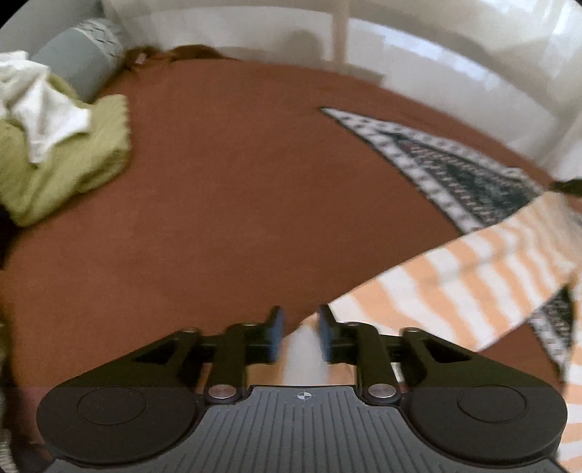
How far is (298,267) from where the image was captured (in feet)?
0.715

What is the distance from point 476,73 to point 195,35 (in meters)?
0.463

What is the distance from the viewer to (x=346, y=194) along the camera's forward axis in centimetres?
26.1

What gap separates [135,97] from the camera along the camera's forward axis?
0.330 meters

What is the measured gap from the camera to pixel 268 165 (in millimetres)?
271

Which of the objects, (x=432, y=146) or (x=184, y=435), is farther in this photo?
(x=432, y=146)

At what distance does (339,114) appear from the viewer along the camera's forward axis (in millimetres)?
335

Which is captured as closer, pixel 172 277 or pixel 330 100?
pixel 172 277

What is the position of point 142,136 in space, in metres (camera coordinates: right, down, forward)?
(-0.200, -0.139, 0.280)

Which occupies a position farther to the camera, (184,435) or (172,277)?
(172,277)

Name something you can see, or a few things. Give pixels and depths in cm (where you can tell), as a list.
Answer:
- grey bolster [80, 55]
- black-and-white patterned cloth [447, 164]: 31.2 cm
- orange-and-white striped garment [455, 284]

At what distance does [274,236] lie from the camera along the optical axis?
0.229 meters

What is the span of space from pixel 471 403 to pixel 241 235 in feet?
0.677

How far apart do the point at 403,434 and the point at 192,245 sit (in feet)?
0.689

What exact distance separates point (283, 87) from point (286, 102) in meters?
0.049

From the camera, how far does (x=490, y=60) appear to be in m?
0.254

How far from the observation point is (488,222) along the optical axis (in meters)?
0.268

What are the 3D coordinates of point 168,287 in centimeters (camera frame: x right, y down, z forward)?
(-10.4, 3.2, 19.5)
